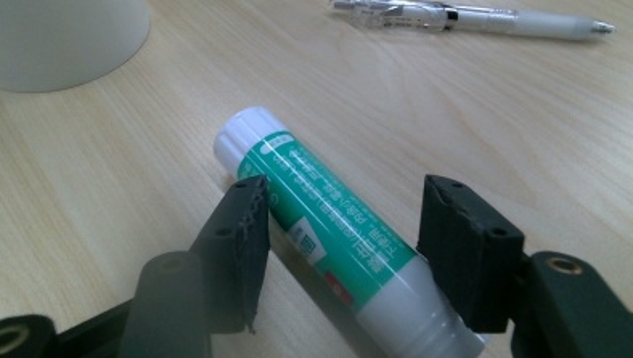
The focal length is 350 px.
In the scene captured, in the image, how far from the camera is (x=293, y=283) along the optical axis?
113 mm

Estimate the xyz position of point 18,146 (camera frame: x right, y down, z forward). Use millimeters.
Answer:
(-116, -13, 135)

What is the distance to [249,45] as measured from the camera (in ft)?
0.564

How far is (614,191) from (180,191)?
168 millimetres

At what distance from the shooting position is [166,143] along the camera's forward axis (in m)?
0.139

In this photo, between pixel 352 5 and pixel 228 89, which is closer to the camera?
pixel 228 89

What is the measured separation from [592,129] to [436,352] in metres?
0.136

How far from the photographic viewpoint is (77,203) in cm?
12.4

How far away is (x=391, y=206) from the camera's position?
129 mm

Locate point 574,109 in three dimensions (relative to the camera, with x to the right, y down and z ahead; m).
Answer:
(0.118, -0.032, 0.159)

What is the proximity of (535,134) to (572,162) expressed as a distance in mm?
18

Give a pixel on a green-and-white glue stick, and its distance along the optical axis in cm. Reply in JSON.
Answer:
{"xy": [341, 230], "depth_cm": 8.8}

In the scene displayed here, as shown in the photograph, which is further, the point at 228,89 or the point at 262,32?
the point at 262,32

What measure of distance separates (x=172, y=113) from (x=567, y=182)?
0.164m

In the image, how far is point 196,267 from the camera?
0.062 meters

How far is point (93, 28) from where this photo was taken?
142 mm

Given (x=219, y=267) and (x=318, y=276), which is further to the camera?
(x=318, y=276)

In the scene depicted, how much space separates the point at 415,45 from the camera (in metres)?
0.178
